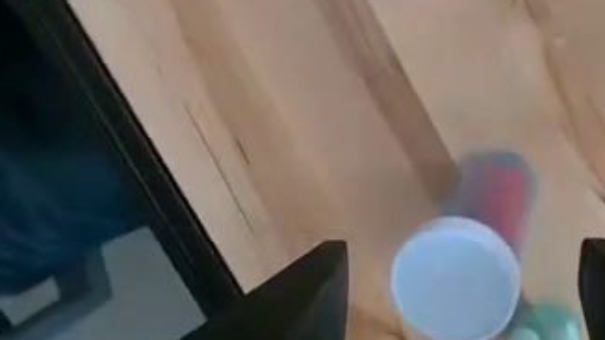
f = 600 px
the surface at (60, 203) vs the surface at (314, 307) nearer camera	the surface at (314, 307)
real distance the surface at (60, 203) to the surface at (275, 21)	424 millimeters
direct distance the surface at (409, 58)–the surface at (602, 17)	53 millimeters
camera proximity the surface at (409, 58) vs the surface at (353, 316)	the surface at (409, 58)
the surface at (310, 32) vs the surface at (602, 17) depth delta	42 millimeters
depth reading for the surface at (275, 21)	185 millimeters
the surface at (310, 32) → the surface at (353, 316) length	95 millimeters
